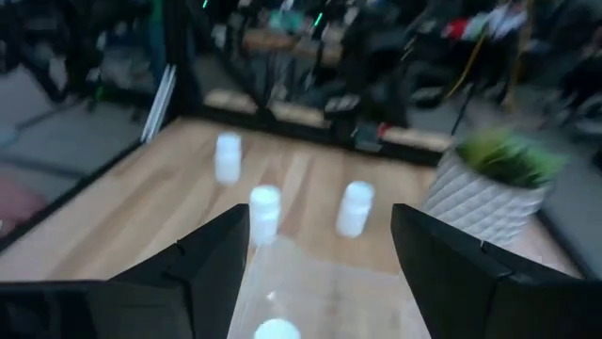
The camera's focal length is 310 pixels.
left or right for the bottle located at 229,153 Left
Project the fingertip-to-bottle located at 229,153 vector onto the approach axis: how long is it? No need to be exact. About 36 cm
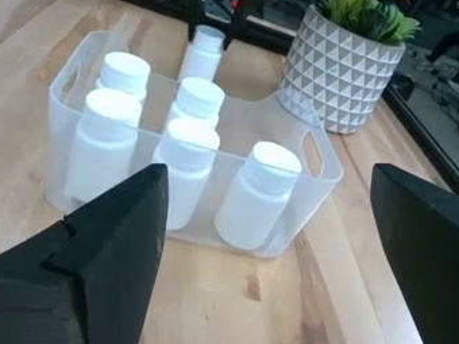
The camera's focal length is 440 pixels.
left or right for the potted plant located at 347,47 Right
Project the fingertip-to-cap located at 273,166 vector onto the approach axis: how long is it? No need to be exact. About 15 cm
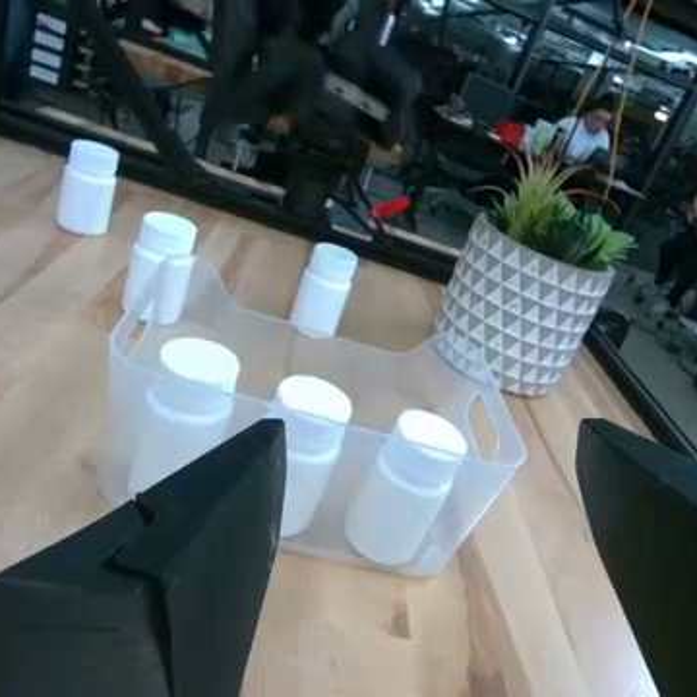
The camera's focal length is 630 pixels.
Project the fingertip-to-bottle located at 405,490 vector onto the approach axis: how long is it? No need to be exact. About 15 cm
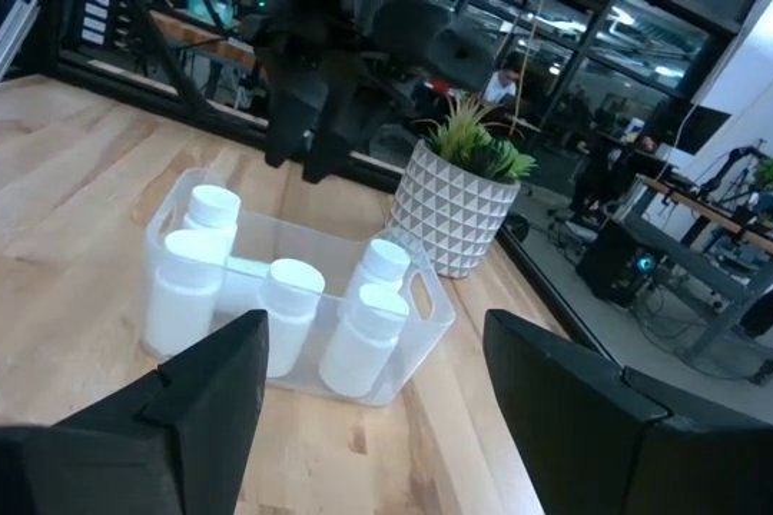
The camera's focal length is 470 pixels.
Project the fingertip-to-cap located at 385,258 vector onto the approach axis: how long is it? No need to be exact. About 21 cm
